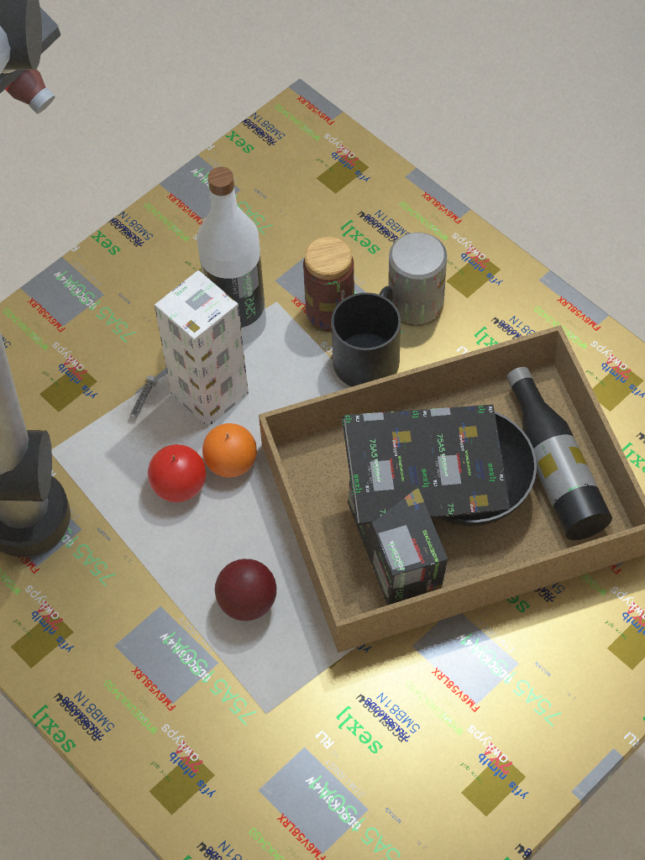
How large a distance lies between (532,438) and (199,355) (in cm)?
42.2

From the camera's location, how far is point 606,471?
212.2cm

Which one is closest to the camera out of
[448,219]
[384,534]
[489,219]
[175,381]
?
[384,534]

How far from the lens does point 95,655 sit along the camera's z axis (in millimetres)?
2020

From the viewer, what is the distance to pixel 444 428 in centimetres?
203.9

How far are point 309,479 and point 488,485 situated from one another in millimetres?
234

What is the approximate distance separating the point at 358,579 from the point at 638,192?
62.38 inches

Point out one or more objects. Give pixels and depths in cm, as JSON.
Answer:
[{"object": "bottle", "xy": [233, 254], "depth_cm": 207.3}, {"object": "can", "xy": [417, 276], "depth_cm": 215.6}]

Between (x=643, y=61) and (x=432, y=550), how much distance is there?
1.903m

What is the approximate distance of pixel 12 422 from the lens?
1900 mm

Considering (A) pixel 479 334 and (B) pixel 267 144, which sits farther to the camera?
(B) pixel 267 144

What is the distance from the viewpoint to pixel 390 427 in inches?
79.55

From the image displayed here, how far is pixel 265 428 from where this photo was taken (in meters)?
2.085

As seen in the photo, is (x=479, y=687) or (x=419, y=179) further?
(x=419, y=179)

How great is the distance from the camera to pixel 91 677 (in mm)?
2006

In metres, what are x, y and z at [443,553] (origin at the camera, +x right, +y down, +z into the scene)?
(0.140, 0.142, 1.969)

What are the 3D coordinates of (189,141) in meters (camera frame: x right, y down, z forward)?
(-0.271, -0.587, 3.473)

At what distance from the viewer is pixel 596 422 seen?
210.3cm
